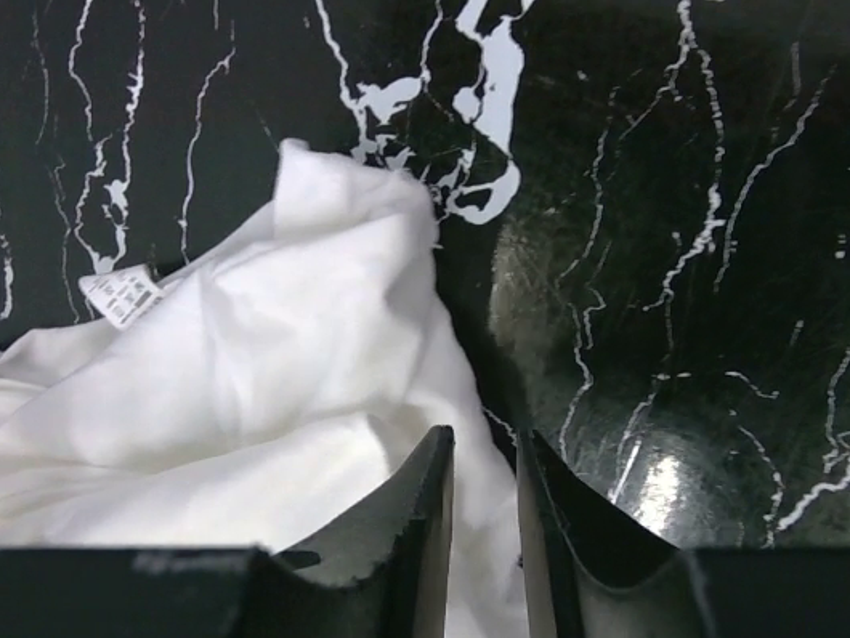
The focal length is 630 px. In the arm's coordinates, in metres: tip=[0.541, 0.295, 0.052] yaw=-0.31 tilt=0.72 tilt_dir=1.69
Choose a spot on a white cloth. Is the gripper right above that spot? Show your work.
White cloth: pixel (297, 359)
Where the gripper would land: (528, 400)
Offset right in the image ≈ -0.063 m
Offset up in the image ≈ 0.012 m
Image right, in the arm's axes = (cos(yaw), sin(yaw)) = (cos(-0.31), sin(-0.31)) = (0.952, -0.305)
Image up, in the arm's axes = (-sin(yaw), cos(yaw)) = (0.305, 0.952)
Move = offset right × image right + offset up × image up = -0.063 × (0.952, -0.305) + 0.012 × (0.305, 0.952) = (-0.056, 0.031) m
Goal = tip + move = (0.541, 0.295) + (-0.056, 0.031) = (0.485, 0.326) m
Length of the move = √((-0.056)² + 0.031²) = 0.064 m
Lined up (within 0.02 m)? 0.064 ≥ 0.02, so no
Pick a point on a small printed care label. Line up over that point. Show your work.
Small printed care label: pixel (122, 295)
Where the gripper would land: (528, 400)
Offset right in the image ≈ -0.142 m
Offset up in the image ≈ 0.027 m
Image right, in the arm's axes = (cos(yaw), sin(yaw)) = (cos(-0.31), sin(-0.31)) = (0.952, -0.305)
Image up, in the arm's axes = (-sin(yaw), cos(yaw)) = (0.305, 0.952)
Move = offset right × image right + offset up × image up = -0.142 × (0.952, -0.305) + 0.027 × (0.305, 0.952) = (-0.127, 0.069) m
Goal = tip + move = (0.541, 0.295) + (-0.127, 0.069) = (0.414, 0.364) m
Length of the move = √((-0.127)² + 0.069²) = 0.145 m
Lined up before moving (within 0.02 m)? 0.145 ≥ 0.02, so no
